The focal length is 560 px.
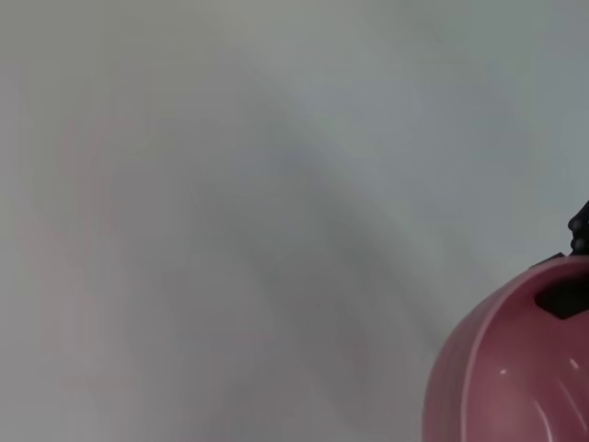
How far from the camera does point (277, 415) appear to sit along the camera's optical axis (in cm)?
30.3

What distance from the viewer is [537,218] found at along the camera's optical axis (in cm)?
35.7

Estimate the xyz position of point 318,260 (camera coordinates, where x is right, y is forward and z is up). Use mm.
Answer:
(14, 318, -18)

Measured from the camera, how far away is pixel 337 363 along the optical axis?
1.026 feet

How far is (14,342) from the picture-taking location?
28.4cm

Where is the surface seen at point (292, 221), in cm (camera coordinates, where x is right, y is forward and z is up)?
(-0.1, 31.8, 0.3)

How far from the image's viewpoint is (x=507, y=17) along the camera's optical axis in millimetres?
377

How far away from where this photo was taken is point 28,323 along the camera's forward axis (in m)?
0.286

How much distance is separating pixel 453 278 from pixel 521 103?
127mm

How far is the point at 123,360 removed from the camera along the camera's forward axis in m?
0.292

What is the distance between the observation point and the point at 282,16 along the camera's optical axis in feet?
1.108

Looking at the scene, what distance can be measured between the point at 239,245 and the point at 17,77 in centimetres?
14.7

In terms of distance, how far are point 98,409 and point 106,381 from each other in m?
0.014

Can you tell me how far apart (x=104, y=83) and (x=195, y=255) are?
0.106 m

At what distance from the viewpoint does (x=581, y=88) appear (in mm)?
383

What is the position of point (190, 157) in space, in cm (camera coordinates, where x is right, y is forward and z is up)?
(-5.8, 31.2, 3.9)

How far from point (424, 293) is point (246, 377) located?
11.3cm

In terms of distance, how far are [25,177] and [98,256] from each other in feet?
0.182
